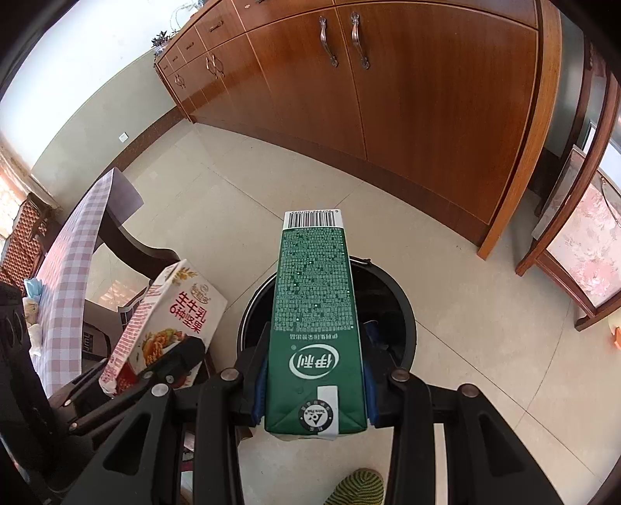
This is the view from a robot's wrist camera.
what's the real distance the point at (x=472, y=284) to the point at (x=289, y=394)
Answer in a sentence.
In the real scene, the point at (x=472, y=284) and the point at (x=289, y=394) are separated by 57.9 cm, point to point.
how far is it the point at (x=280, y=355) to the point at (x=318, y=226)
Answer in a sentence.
As the crow flies, the point at (x=280, y=355) to the point at (x=318, y=226) is 7.7 cm.
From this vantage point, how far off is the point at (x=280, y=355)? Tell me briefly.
The depth at the point at (x=280, y=355) is 9.0 cm.
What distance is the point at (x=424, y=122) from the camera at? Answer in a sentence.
Relative to the camera, the point at (x=424, y=122) sits at a depth of 38.1 cm.
